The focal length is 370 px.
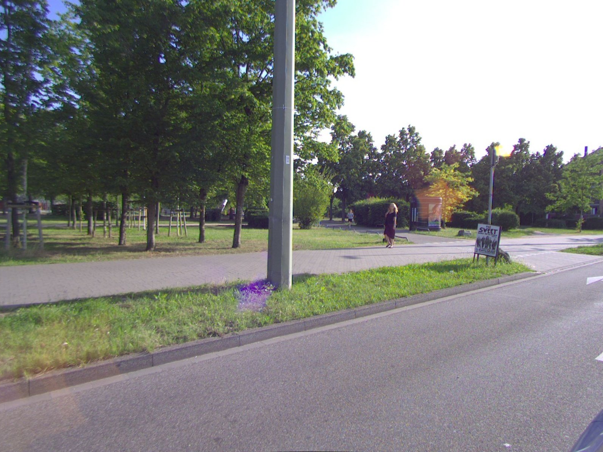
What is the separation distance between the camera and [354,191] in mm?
47989

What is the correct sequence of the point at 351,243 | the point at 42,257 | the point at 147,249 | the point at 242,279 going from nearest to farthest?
the point at 242,279 < the point at 42,257 < the point at 147,249 < the point at 351,243

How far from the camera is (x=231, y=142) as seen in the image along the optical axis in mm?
12479

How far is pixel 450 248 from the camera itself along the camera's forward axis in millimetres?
14718

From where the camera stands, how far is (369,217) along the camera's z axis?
35461 millimetres

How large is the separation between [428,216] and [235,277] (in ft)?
79.1

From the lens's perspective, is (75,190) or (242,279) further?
(75,190)

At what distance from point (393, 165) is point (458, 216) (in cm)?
1259

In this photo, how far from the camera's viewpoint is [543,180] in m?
54.0

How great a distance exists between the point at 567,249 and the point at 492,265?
381 inches

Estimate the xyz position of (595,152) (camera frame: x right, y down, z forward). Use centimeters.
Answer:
(3056, -731, 3762)

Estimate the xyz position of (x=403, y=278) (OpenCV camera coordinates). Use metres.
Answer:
(2.15, 1.06, 7.83)

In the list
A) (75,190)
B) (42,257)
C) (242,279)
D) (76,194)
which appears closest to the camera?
(242,279)

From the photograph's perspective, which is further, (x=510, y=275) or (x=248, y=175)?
(x=248, y=175)

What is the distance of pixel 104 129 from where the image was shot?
1060 cm

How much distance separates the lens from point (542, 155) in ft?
180

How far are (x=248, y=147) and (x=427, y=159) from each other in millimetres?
44503

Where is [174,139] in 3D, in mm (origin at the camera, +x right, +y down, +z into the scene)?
(-3829, -2504, 11429)

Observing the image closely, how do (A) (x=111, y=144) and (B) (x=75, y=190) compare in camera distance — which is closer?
(A) (x=111, y=144)

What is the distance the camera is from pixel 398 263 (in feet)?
32.6

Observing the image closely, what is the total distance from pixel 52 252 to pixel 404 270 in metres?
8.93

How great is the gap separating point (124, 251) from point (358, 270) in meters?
6.74

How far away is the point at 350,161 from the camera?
4787 cm
